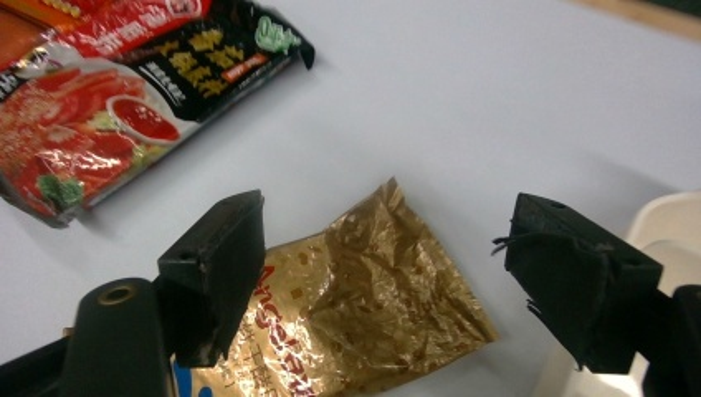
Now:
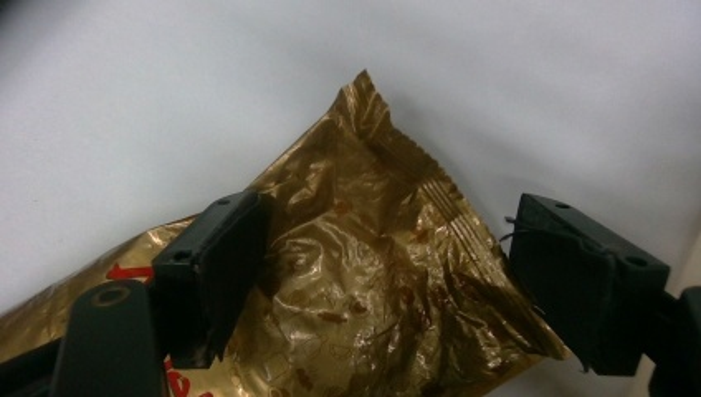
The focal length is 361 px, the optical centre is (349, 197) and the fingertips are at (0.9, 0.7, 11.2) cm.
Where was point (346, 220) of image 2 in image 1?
[376, 255]
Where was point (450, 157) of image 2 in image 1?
[439, 230]
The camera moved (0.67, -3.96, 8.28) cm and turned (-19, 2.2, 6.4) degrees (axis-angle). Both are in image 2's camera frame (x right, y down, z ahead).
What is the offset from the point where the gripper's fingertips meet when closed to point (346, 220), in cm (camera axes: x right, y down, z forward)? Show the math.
In image 1: (376, 255)
Lens distortion: small
Corrected for the turn = (376, 255) rotated by (19, -2.2, -6.4) degrees = (362, 132)
Disparity in y = 132 − 220 = -88 px
Pixels from centre = 132 − 197 = -65 px
Depth = (focal length × move down − pixels from centre × move ahead) ÷ disparity = (361 × (-3.96) − (-65) × 8.28) ÷ (-88) = (-1429.56 − (-538.2)) ÷ (-88) = -891.36 ÷ (-88) = 10.1 cm
Right of the camera = (x − centre x) × depth ÷ focal length = (346 − 349) × 10.1 ÷ 361 = -0.1 cm
Down from the camera = (y − centre y) × depth ÷ focal length = (220 − 197) × 10.1 ÷ 361 = 0.6 cm
From the fingertips = (right, down, depth) − fingertips = (-0.1, 0.6, 10.1) − (0.9, 0.7, 11.2) = (-1.0, -0.1, -1.1) cm
Would closing now pinch that exact spot? yes
